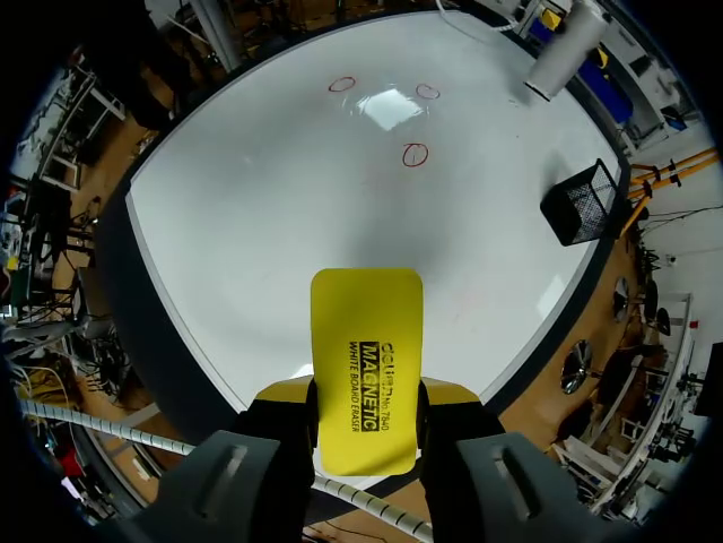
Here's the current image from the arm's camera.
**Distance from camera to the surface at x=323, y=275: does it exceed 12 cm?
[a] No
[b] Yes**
a

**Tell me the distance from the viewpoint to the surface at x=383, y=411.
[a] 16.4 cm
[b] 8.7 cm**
b

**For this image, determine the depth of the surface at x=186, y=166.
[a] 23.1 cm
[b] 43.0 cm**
a

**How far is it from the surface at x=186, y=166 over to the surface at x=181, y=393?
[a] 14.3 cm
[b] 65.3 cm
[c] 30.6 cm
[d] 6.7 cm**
c

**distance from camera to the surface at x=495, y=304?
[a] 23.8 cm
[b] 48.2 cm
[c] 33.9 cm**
a

